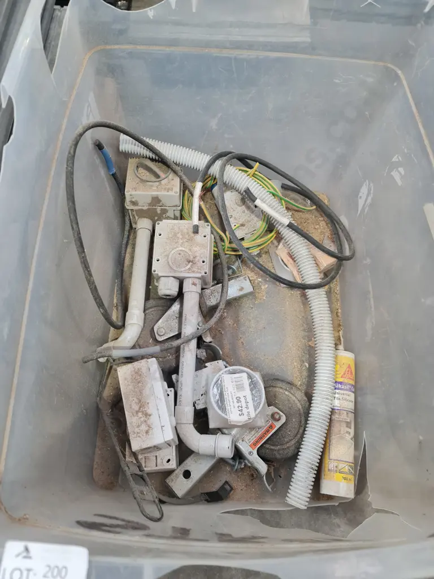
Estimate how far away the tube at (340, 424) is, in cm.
67.8
